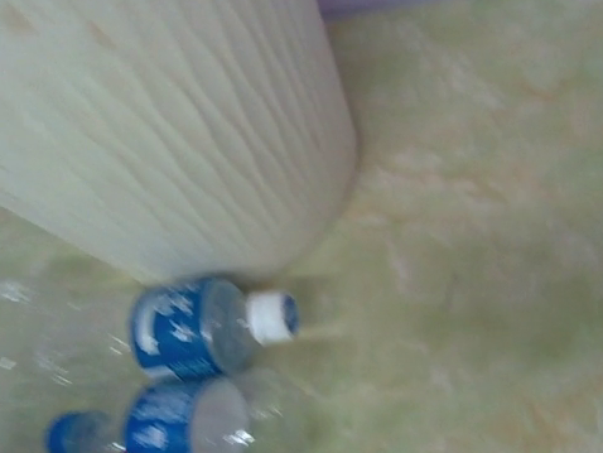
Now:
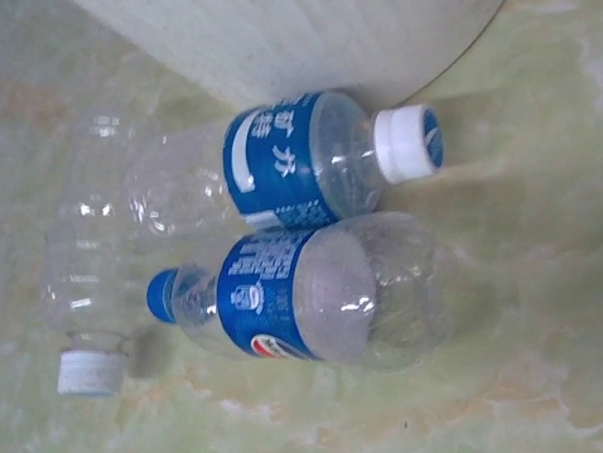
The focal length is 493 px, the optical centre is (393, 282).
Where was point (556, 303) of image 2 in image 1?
[377, 425]
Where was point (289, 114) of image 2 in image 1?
[190, 301]
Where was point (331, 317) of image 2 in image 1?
[217, 448]
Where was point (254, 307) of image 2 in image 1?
[156, 444]
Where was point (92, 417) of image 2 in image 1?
out of view
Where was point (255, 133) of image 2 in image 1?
[162, 312]
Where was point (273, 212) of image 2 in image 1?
[168, 367]
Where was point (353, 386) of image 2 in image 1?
out of view
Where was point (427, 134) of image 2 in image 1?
[287, 314]
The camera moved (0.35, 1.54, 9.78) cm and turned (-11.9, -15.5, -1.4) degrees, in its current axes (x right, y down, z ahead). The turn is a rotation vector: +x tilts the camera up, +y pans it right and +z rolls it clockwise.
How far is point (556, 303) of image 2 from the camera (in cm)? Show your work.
Same point in image 1: (377, 425)
Lens distortion: small
With the camera's turn undone = (377, 425) rotated by (11.9, 15.5, 1.4) degrees = (509, 322)
Shift in x = 509 − 556 = -47 px
Pixels from centre = 509 − 393 = 116 px
Depth = (focal length × move right − pixels from centre × move ahead) ÷ shift = (493 × 0.35 − 116 × 9.78) ÷ (-47) = (172.55 − 1134.48) ÷ (-47) = -961.93 ÷ (-47) = 20.5 cm
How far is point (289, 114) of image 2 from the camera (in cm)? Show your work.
Same point in image 1: (190, 301)
Lens distortion: small
With the camera's turn undone = (190, 301) rotated by (11.9, 15.5, 1.4) degrees = (333, 196)
Shift in y = 196 − 114 = 82 px
Pixels from centre = 196 − 282 = -86 px
Depth = (focal length × move down − pixels from centre × move ahead) ÷ shift = (493 × 1.54 − (-86) × 9.78) ÷ 82 = (759.22 − (-841.08)) ÷ 82 = 1600.3 ÷ 82 = 19.5 cm
